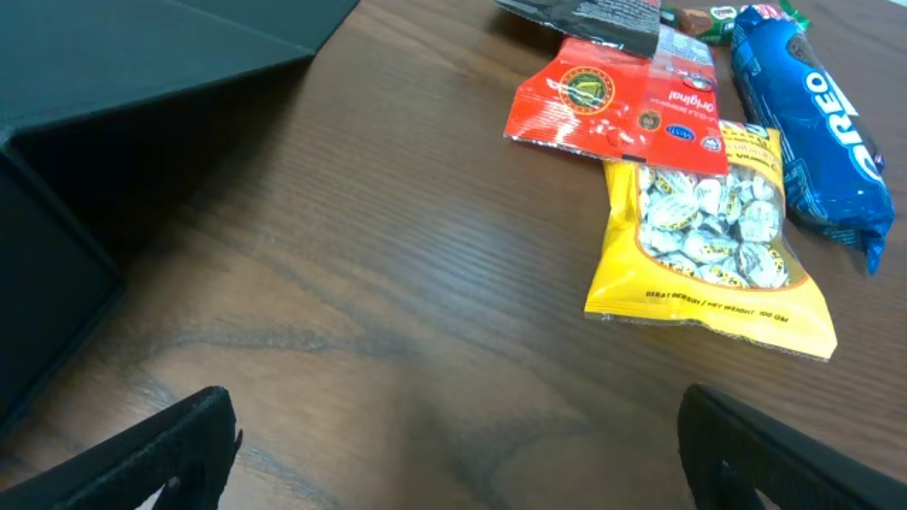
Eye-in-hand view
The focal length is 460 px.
Which direction, left or right, is a sideways-moving arm going if it passes over the blue Oreo pack before the red packet at (612, 105)?

left

To help a person at the camera spot the red packet at (612, 105), should I tell them it's left or right of the blue Oreo pack?

left

Would turning the camera right swing it away from or toward the yellow packet at (700, 267)?

toward

